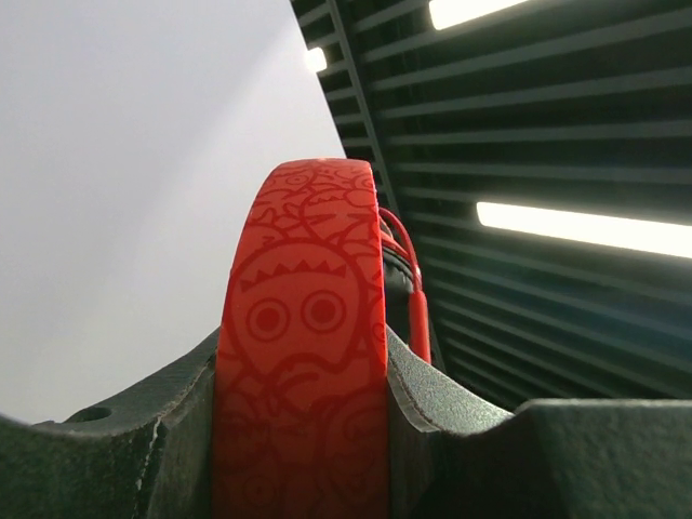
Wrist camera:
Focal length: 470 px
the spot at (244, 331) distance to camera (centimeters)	10
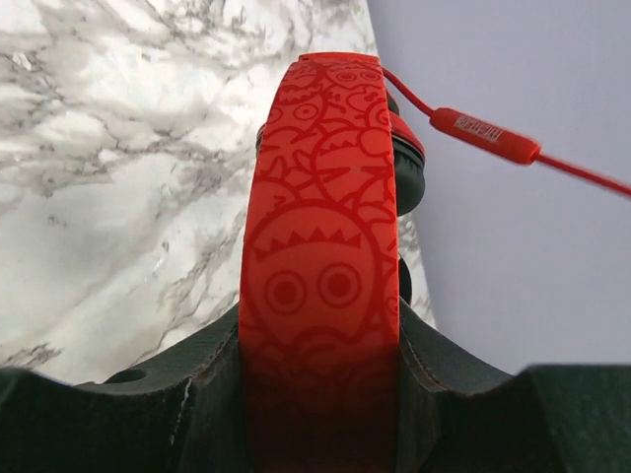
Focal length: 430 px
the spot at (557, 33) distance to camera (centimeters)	55
